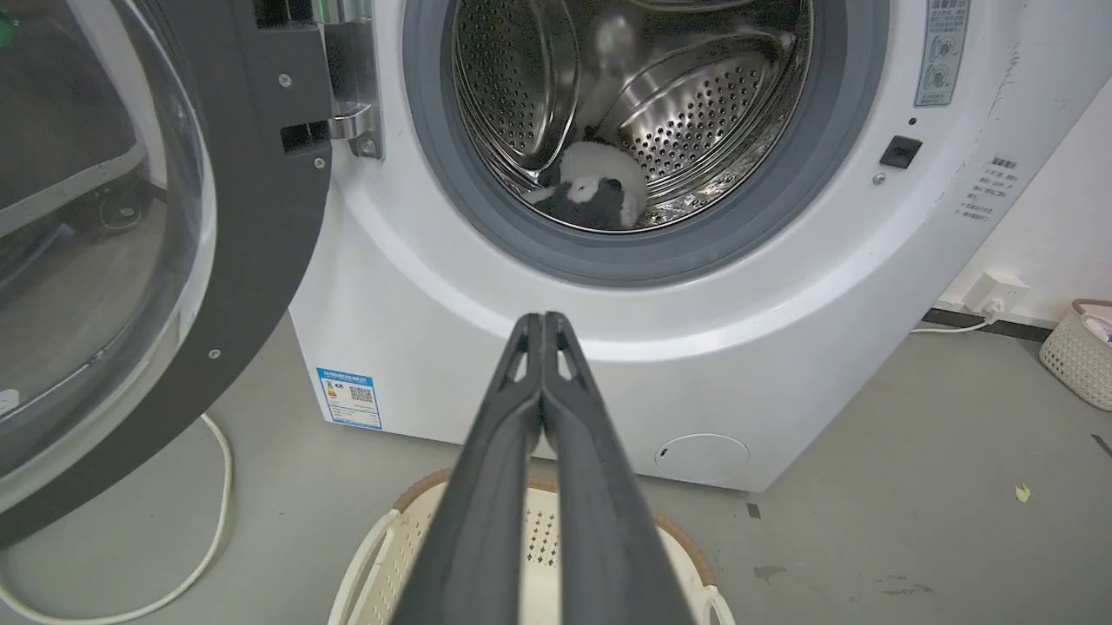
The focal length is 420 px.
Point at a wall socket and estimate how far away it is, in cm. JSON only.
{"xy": [1002, 287], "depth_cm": 89.3}
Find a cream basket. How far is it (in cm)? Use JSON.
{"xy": [380, 565], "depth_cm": 35.8}
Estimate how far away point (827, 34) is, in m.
0.280
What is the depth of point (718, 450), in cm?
51.9
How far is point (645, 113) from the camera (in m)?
0.667
